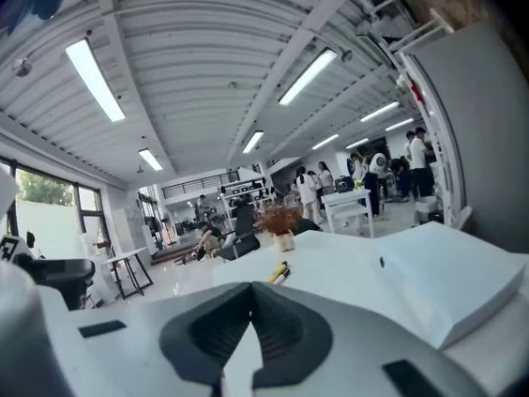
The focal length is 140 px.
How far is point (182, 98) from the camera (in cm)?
180.9
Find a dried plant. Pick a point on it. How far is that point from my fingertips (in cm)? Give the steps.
Where the fingertips would meet: pixel (244, 278), depth: about 10.7 cm
Dried plant: pixel (279, 219), depth: about 61.1 cm
Forward = object depth - fingertip depth = 61.1 - 10.7 = 50.4 cm
Right of the fingertips: about 12.4 cm
Down from the fingertips: about -2.0 cm
Distance = sqrt(forward^2 + right^2 + down^2) = sqrt(50.4^2 + 12.4^2 + (-2.0)^2) = 51.9 cm
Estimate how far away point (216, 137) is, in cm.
344.2
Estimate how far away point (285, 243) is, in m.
0.644
